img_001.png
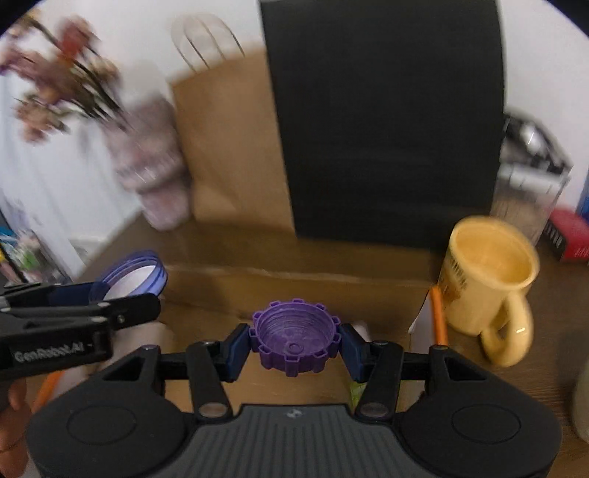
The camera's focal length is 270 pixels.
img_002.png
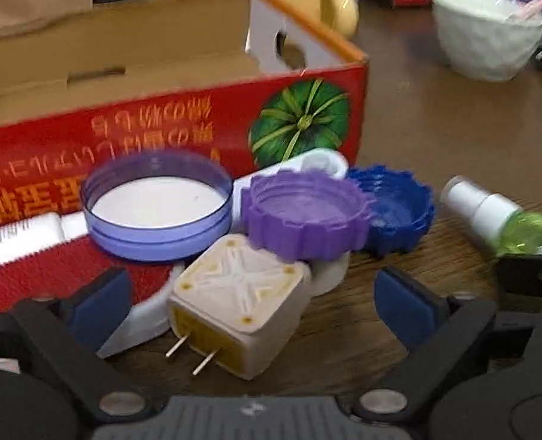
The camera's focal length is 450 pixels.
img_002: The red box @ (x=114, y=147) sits 8.3 in from the camera.
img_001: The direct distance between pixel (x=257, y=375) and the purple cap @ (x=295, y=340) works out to 4.9 in.
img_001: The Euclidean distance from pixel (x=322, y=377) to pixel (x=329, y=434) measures 7.5 in.
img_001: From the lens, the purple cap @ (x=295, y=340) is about 5.4 in away.
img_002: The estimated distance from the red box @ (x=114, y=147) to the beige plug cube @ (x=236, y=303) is 4.2 in.
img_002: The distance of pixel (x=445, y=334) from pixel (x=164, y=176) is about 6.0 in.
